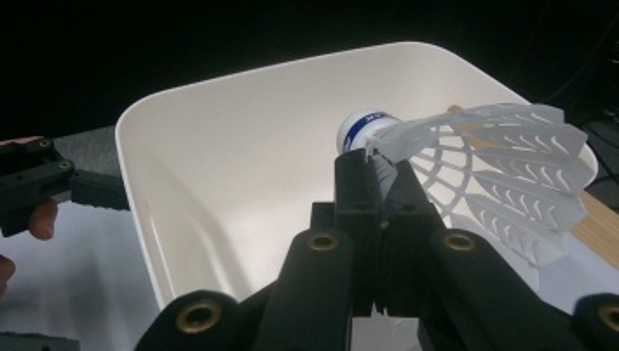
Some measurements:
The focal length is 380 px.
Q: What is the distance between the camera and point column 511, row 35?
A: Point column 511, row 35 is at a depth of 125.3 centimetres.
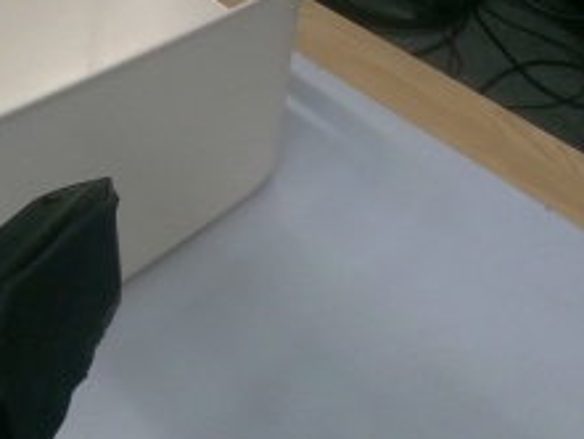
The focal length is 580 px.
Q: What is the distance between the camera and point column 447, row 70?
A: Point column 447, row 70 is at a depth of 151.6 centimetres.
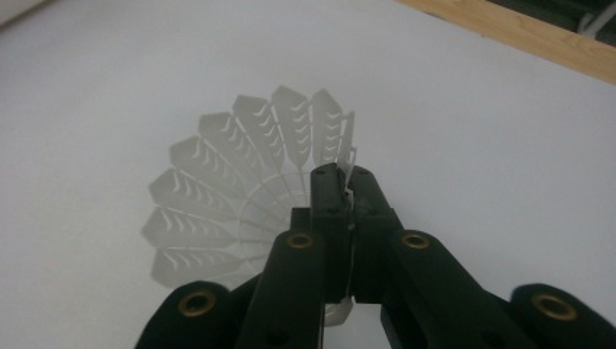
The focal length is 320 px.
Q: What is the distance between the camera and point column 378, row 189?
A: Point column 378, row 189 is at a depth of 9.6 centimetres.
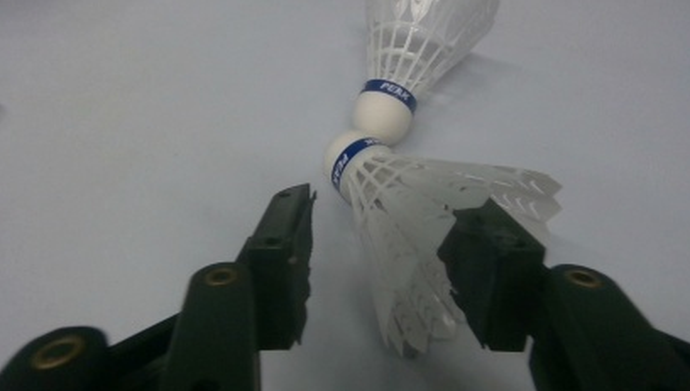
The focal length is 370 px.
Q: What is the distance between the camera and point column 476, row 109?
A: Point column 476, row 109 is at a depth of 18.6 centimetres.
